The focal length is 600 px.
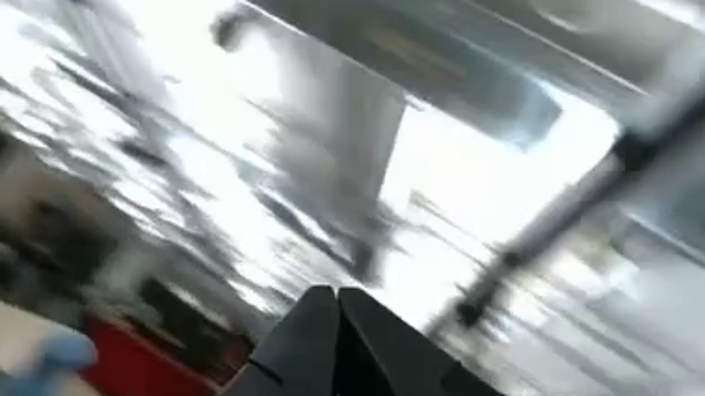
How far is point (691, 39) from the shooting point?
225.2 cm

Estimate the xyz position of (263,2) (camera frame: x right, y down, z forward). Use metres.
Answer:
(-0.472, -1.017, 3.131)

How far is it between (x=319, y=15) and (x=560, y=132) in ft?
4.158

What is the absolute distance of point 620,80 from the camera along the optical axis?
2.483 metres

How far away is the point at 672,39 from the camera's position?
2.281m

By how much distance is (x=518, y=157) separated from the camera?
2983 millimetres

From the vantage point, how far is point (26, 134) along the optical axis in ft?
15.711

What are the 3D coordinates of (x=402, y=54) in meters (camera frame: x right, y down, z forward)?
(0.227, -0.674, 2.902)

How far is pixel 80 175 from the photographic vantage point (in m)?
4.884

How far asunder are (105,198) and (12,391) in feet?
15.791

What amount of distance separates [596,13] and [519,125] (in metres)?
0.599

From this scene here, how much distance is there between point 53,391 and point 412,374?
0.544m

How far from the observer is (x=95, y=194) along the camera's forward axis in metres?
4.923

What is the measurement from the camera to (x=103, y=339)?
2083mm

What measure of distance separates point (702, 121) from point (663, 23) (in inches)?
23.52

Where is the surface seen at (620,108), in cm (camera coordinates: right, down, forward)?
(106.6, -35.7, 255.2)

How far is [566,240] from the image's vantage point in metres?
2.708
